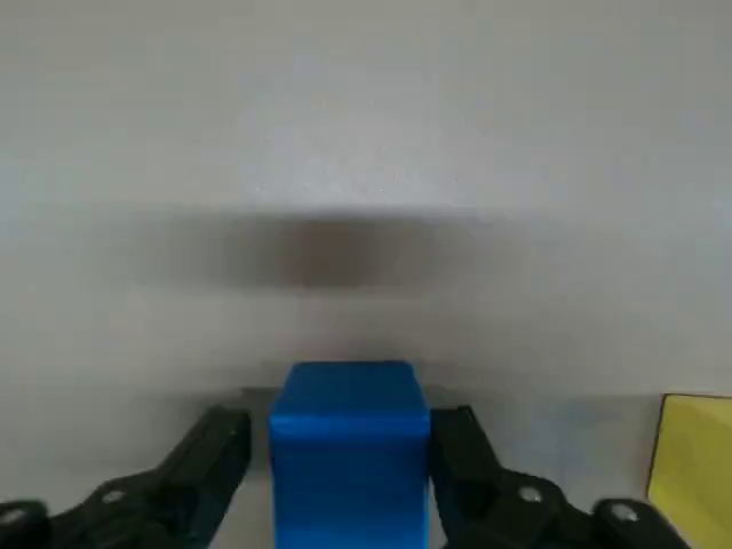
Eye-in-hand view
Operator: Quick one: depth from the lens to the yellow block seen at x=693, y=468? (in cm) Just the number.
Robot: 16.7
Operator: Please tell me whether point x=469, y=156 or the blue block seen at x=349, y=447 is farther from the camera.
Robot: point x=469, y=156
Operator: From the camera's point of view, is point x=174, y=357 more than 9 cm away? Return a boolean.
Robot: true
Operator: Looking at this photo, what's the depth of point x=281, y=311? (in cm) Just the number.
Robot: 17.6
